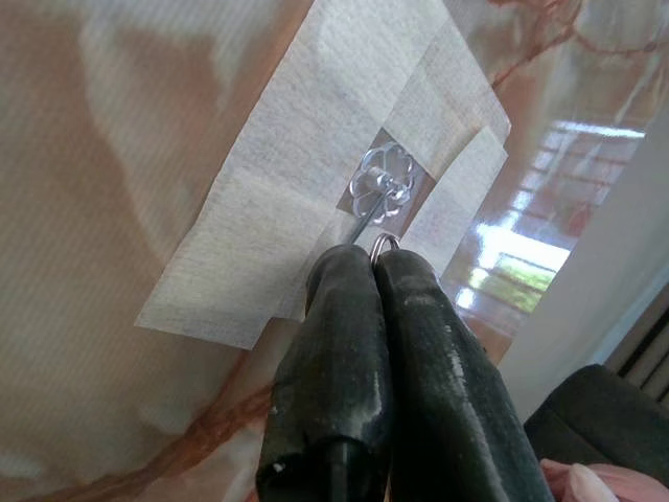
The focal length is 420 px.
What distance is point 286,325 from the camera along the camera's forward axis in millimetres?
114

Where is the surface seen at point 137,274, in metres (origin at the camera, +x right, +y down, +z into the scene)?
(-0.038, 0.006, 0.083)

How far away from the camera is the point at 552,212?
0.687 feet

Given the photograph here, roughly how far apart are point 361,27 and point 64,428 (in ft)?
0.337

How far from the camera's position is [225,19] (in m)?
0.072

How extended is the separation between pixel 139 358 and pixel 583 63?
179mm

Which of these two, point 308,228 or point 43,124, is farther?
point 308,228

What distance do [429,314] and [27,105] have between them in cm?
6.7

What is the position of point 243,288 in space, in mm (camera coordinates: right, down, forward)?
(-20, 10, 98)

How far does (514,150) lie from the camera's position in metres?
0.152

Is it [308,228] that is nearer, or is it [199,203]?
[199,203]

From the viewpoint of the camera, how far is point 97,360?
0.085 m

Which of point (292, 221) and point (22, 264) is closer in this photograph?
point (22, 264)

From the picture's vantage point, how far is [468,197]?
0.146 metres

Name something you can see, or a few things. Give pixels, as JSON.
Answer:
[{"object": "slim metal key ring", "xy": [384, 240]}]

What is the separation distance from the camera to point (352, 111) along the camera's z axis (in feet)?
0.317

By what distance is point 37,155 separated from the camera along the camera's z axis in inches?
2.51

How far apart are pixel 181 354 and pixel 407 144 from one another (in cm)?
7.8
